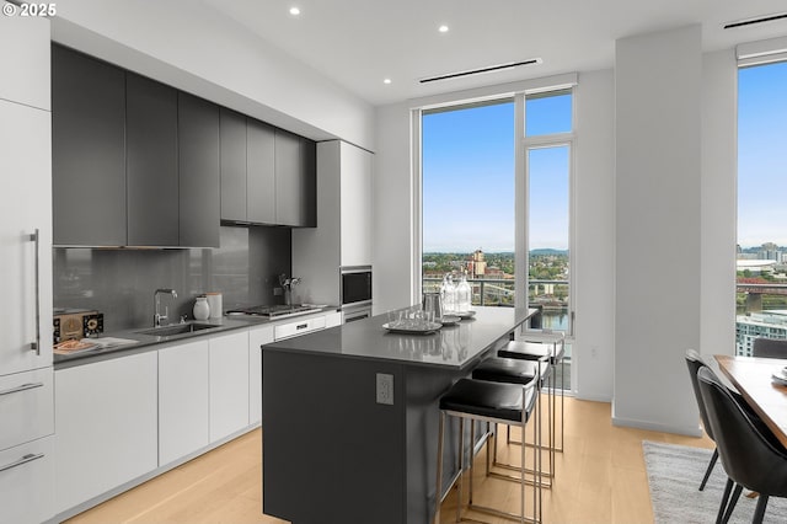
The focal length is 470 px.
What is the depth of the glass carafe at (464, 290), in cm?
326.9
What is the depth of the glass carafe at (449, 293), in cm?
326.2
